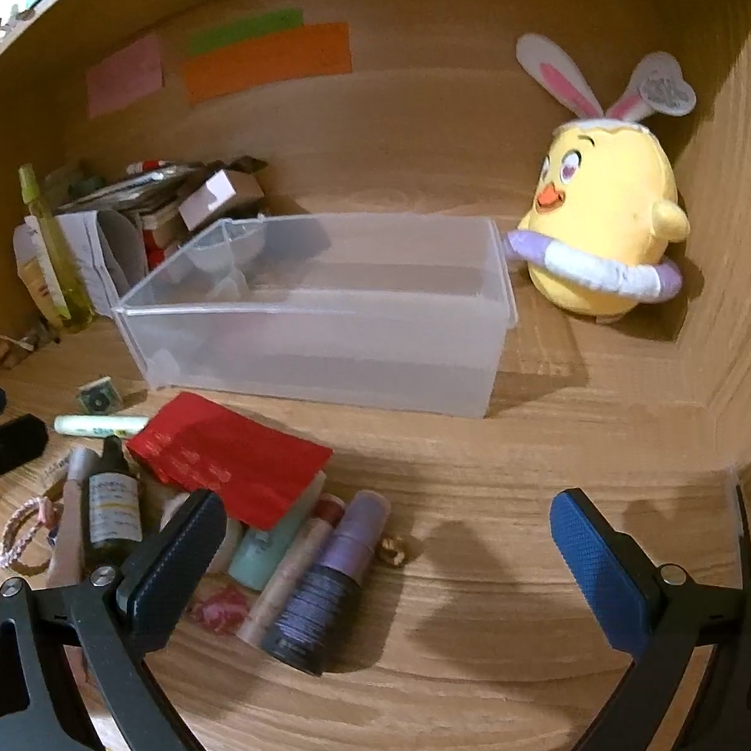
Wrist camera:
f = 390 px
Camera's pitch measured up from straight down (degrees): 49 degrees
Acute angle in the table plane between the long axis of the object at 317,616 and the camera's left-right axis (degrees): 65 degrees
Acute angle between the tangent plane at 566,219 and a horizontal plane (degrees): 63 degrees
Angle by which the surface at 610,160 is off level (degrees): 53 degrees
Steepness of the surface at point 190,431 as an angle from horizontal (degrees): 4 degrees
